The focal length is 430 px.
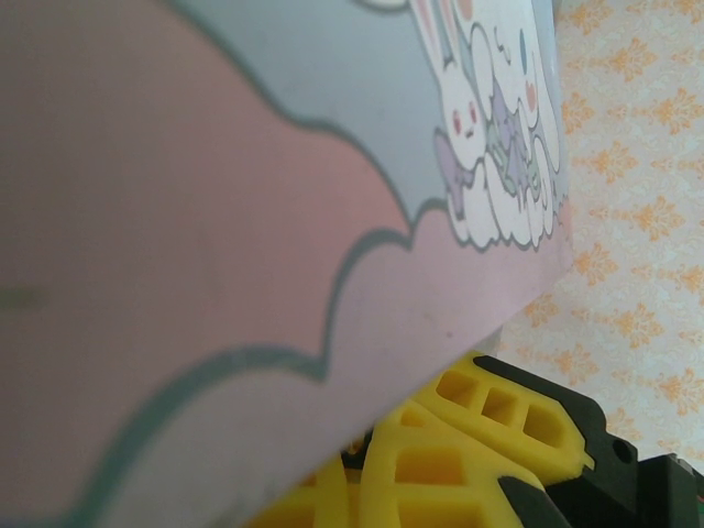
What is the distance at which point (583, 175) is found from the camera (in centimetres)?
60.9

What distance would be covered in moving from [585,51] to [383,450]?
2.385ft

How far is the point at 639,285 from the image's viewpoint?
56.7 cm

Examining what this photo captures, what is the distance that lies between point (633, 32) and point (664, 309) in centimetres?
37.9

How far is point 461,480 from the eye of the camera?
64 millimetres

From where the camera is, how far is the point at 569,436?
0.371 ft

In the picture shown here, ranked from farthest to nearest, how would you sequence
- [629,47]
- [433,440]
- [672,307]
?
1. [629,47]
2. [672,307]
3. [433,440]

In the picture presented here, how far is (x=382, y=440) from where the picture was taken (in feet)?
0.243

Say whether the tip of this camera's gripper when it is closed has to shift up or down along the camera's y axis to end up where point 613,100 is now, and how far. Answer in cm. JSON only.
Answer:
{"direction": "up", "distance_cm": 26.3}

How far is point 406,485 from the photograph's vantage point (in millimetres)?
61

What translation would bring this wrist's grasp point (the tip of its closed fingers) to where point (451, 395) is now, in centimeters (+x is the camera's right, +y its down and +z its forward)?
(2.9, 0.3, 3.2)

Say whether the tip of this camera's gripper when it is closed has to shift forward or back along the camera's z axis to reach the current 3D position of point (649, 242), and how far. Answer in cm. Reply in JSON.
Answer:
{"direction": "forward", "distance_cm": 47.1}

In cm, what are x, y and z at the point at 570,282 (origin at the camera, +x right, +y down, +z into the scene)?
(31.6, 2.4, 60.9)

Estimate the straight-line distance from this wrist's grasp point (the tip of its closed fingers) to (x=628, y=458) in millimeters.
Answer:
83

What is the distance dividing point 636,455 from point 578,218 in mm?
561

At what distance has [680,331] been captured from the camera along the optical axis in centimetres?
54.3

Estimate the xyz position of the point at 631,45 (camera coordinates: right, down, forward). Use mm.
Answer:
(392, -301, 588)

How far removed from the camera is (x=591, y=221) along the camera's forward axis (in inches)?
23.63

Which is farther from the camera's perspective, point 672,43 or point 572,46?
point 572,46

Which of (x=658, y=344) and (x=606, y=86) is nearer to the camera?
(x=658, y=344)

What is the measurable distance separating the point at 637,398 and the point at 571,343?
0.332 ft

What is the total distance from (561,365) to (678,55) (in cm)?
43.8

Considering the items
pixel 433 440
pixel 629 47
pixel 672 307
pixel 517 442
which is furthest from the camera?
pixel 629 47

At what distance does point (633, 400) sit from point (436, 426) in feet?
2.039

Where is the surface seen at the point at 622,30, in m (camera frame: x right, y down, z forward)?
(0.382, -0.326, 0.595)

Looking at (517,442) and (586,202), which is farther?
(586,202)

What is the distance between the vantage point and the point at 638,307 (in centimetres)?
56.6
